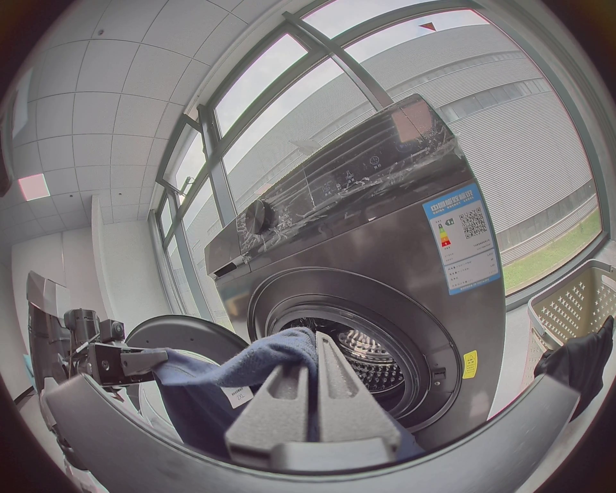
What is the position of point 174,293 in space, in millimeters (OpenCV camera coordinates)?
(-2765, 985, 2794)

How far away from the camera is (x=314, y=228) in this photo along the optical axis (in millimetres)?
225

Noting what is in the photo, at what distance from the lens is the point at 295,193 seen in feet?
0.765

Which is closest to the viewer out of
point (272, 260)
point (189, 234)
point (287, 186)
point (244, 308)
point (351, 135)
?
point (351, 135)

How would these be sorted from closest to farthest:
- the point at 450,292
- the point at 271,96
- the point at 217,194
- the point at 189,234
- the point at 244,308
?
1. the point at 450,292
2. the point at 244,308
3. the point at 271,96
4. the point at 217,194
5. the point at 189,234

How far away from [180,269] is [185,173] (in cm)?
168.3

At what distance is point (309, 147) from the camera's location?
104.9cm

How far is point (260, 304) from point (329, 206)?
0.848 feet

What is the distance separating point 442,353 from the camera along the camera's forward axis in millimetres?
162

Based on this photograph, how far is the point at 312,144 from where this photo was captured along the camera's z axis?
3.391 ft

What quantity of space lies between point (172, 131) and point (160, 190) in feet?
5.207

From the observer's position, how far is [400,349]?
0.637 ft

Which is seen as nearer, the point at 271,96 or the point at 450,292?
the point at 450,292

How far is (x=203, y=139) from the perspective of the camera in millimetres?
1480

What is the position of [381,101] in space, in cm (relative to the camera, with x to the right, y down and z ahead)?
(36.7, -71.6, 62.4)

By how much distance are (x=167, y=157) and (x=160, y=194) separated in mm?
1381

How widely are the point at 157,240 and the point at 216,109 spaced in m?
3.020

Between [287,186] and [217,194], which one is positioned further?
[217,194]

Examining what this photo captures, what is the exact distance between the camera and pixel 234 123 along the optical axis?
1339 millimetres

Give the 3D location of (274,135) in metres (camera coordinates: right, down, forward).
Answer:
(-0.275, -0.889, 1.190)

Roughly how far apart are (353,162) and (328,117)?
1075 millimetres

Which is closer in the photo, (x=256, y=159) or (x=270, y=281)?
(x=270, y=281)

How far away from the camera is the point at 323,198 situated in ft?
0.675
